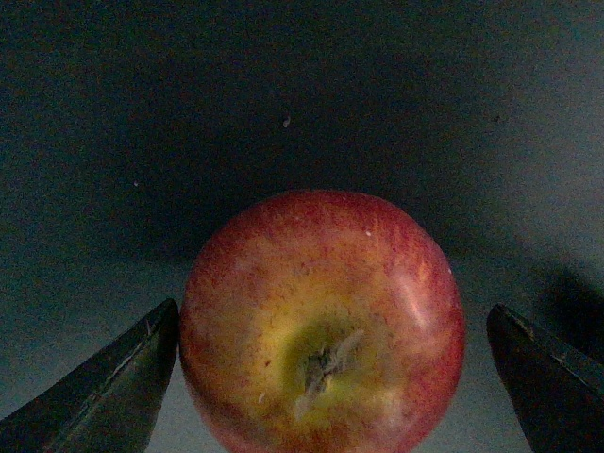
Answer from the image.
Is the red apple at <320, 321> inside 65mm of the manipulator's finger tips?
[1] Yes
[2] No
[1] Yes
